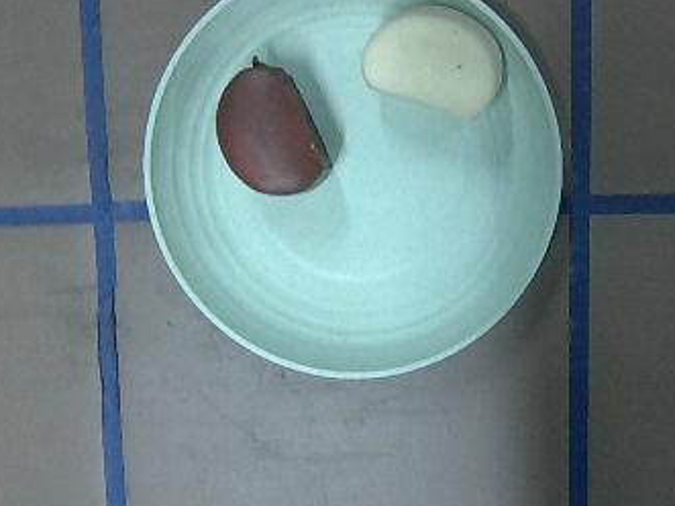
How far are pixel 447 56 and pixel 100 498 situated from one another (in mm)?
294

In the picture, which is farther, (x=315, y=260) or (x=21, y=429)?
(x=21, y=429)

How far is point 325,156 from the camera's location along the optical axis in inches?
17.69

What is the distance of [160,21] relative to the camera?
1.562 ft

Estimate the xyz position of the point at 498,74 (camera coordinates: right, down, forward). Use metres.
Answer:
(0.073, -0.081, 0.422)

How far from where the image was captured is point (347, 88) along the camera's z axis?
1.523 feet

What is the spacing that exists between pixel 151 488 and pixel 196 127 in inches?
7.55

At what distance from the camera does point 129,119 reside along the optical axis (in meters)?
0.485

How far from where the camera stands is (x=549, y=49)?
0.454 metres

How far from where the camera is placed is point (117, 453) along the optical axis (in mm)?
511

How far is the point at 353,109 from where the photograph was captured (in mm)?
466

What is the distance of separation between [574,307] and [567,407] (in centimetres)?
5.2

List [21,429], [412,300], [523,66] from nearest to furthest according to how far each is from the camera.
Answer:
[523,66], [412,300], [21,429]

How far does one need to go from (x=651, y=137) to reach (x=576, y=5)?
75 millimetres

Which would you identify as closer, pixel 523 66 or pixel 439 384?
pixel 523 66

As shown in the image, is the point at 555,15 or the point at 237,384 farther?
the point at 237,384

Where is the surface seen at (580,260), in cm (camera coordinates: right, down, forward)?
(12.2, 0.4, 46.6)

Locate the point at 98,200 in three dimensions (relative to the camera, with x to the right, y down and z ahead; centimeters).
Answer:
(-12.0, -2.7, 49.2)

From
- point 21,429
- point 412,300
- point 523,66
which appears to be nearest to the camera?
point 523,66

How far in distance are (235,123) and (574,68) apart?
16.7 centimetres

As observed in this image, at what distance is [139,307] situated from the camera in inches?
19.59

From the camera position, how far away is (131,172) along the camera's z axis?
19.22 inches

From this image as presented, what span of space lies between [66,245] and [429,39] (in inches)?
8.47
